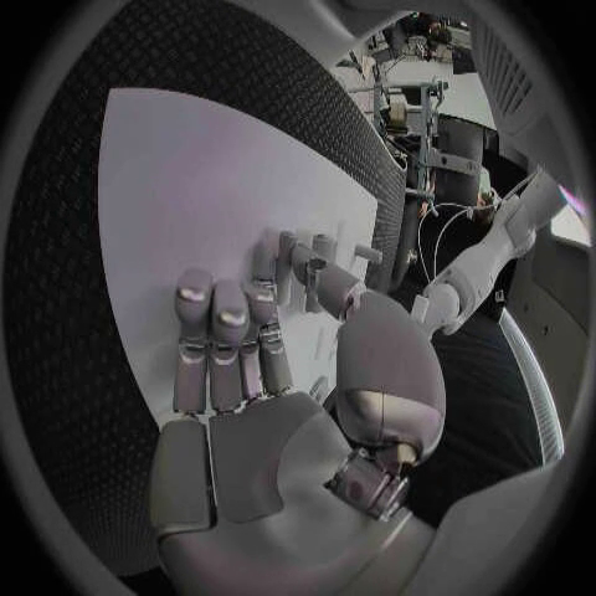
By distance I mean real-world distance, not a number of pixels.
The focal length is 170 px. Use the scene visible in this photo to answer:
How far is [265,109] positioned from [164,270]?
115 mm

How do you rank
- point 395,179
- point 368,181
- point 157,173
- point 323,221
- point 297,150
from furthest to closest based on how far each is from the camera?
point 395,179 > point 368,181 > point 323,221 > point 297,150 > point 157,173

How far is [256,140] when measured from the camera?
97 mm

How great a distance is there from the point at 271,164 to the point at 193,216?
0.066 meters

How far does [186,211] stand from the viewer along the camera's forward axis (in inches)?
3.18

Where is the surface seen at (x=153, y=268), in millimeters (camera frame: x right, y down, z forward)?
(-79, -13, 75)

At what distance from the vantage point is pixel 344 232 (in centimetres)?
21.4

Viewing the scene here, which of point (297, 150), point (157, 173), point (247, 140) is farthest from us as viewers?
point (297, 150)

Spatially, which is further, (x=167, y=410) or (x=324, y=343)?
(x=324, y=343)

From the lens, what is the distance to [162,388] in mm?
92

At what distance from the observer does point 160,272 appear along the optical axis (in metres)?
0.079

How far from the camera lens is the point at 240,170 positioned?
0.096 m

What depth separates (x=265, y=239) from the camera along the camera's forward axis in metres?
0.128

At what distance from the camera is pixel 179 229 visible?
0.264 feet

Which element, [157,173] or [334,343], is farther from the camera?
[334,343]

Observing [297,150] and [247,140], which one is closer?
[247,140]

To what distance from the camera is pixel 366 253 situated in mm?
223

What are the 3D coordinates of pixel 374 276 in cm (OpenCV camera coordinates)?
(20.1, -4.1, 38.6)

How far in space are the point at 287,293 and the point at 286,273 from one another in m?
0.016

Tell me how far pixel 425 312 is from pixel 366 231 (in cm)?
20.8

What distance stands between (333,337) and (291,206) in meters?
0.202

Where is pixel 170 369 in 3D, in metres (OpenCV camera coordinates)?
(-0.087, 0.041, 0.096)

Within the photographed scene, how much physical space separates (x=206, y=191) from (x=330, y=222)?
0.457 ft
